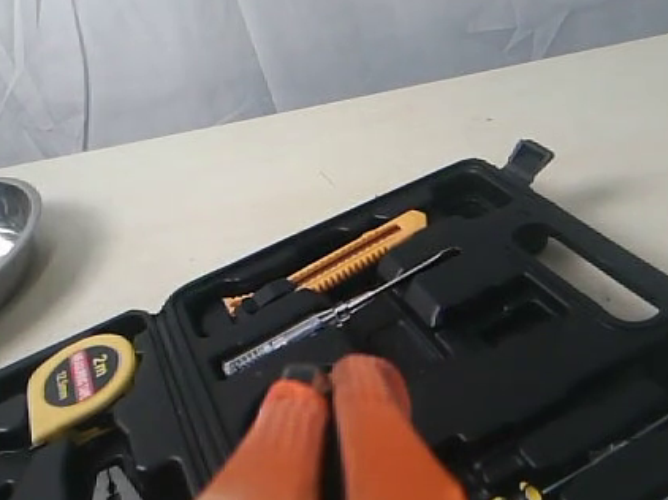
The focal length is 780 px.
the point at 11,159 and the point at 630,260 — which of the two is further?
the point at 11,159

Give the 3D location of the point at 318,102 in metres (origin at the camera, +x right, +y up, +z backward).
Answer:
(-0.015, 0.148, -0.771)

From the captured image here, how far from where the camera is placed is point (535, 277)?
1.187 ft

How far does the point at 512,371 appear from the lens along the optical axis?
31.4 cm

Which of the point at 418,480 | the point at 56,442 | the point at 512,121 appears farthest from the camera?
the point at 512,121

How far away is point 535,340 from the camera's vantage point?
0.326 m

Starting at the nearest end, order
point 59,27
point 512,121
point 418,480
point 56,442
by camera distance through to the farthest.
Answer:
point 418,480
point 56,442
point 512,121
point 59,27

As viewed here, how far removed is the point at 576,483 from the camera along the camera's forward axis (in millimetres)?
272

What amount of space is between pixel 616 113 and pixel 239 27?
0.367 metres

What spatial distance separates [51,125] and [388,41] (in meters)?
0.367

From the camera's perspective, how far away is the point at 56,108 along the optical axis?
810 mm

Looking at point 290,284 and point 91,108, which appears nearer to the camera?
point 290,284

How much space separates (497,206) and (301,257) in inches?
4.64

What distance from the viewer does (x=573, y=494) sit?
26.9cm

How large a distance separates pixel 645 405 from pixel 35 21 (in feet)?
2.229

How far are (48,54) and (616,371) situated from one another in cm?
66.0

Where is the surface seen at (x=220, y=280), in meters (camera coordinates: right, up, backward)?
(-0.061, -0.016, -0.420)

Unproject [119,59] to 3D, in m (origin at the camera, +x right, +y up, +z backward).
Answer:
(-0.213, 0.190, -0.771)

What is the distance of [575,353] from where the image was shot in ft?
1.032

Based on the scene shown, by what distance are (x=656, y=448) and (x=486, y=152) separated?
30.2 cm

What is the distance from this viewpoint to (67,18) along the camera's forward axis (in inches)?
29.67

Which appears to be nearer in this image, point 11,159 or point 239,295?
point 239,295

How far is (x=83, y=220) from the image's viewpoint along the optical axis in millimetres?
629
